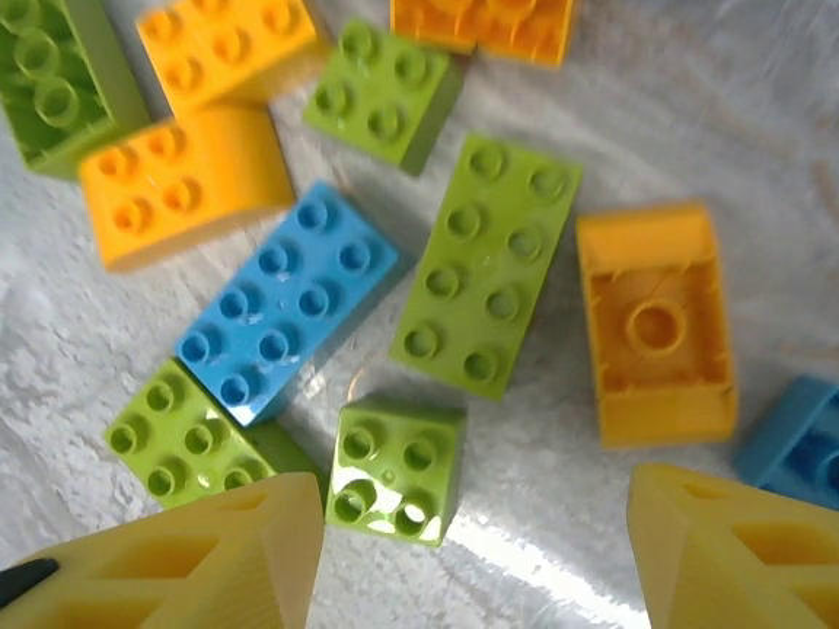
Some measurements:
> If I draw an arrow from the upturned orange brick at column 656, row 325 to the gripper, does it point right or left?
left
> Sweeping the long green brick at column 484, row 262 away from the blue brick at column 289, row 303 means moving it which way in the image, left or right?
right
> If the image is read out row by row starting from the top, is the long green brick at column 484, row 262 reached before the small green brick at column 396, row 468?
yes
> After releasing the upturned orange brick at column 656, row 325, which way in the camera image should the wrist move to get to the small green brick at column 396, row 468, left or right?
left
